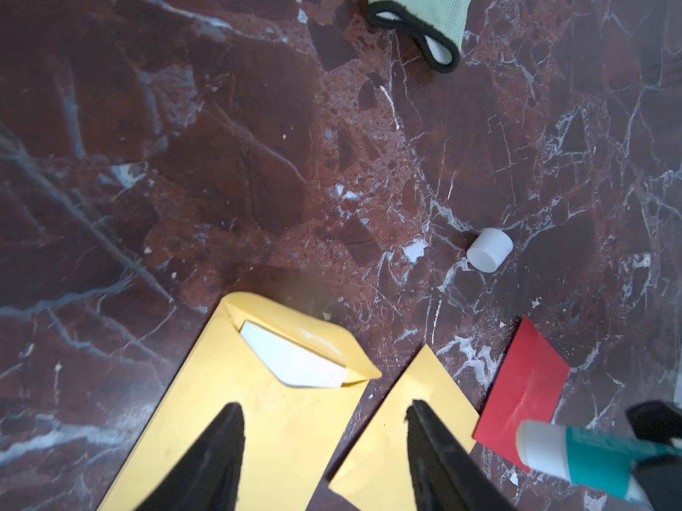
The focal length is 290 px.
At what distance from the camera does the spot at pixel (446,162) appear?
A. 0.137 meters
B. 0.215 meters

B

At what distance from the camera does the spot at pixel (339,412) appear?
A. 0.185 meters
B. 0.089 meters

A

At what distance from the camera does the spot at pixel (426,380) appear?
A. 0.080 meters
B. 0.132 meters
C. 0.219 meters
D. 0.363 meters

C

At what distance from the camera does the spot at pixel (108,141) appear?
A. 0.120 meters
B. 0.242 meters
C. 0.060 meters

A

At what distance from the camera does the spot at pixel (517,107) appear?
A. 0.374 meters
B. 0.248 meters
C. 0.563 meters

B

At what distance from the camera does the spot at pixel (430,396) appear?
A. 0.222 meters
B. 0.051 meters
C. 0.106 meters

A

